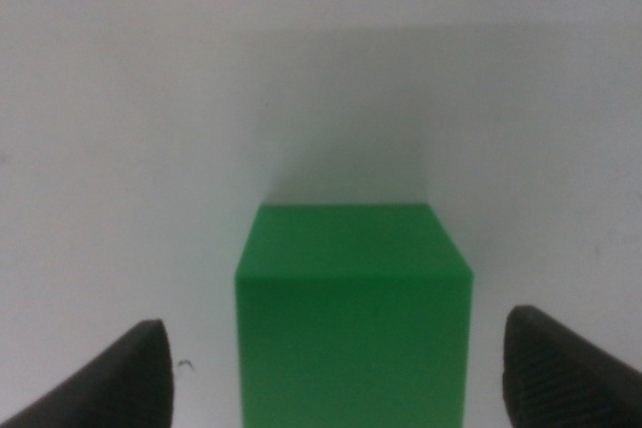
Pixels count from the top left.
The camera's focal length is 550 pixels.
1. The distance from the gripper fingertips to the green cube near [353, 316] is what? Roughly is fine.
0.01 m
